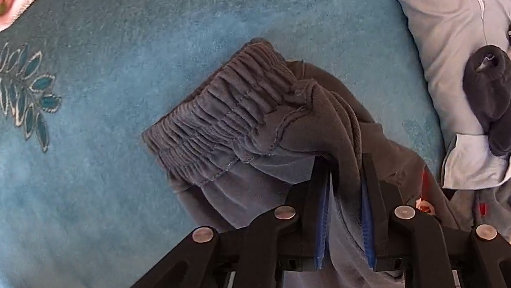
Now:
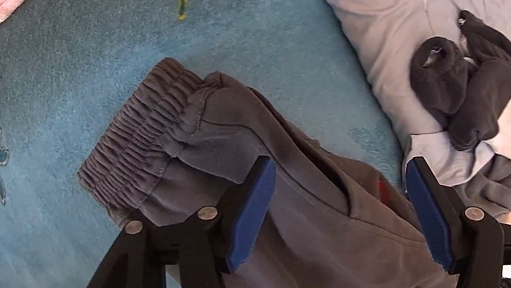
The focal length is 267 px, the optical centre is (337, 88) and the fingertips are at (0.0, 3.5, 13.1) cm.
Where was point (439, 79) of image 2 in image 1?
[489, 84]
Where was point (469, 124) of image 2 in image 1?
[509, 131]
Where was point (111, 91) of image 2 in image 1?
[187, 52]
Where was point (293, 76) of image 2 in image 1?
[361, 62]
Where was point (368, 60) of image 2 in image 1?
[428, 57]
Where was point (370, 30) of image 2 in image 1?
[435, 30]
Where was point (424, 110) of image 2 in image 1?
[471, 111]
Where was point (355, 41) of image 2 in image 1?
[419, 38]
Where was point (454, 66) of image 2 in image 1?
[503, 75]
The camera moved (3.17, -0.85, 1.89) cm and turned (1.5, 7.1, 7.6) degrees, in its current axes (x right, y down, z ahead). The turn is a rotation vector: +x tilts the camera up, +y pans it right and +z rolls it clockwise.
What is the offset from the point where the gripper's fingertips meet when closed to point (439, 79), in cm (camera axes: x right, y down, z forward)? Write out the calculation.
Same point in image 1: (489, 84)
Lens distortion: too large to triangulate
Estimated depth ~ 31.3 cm
Right of the camera ~ 12.5 cm
Down from the camera ~ -1.2 cm
From the fingertips = (right, down, depth) - fingertips = (12.5, -1.2, 31.3) - (0.0, 3.5, 13.1) = (12.5, -4.7, 18.2) cm
Is that point where the fingertips would close? no
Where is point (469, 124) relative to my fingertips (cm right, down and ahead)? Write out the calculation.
Same point in image 1: (509, 131)
Lens distortion: too large to triangulate
Estimated depth ~ 31.3 cm
Right of the camera ~ 17.0 cm
Down from the camera ~ 4.6 cm
From the fingertips = (right, down, depth) - fingertips = (17.0, 4.6, 31.3) - (0.0, 3.5, 13.1) = (17.0, 1.1, 18.2) cm
Is that point where the fingertips would close? no
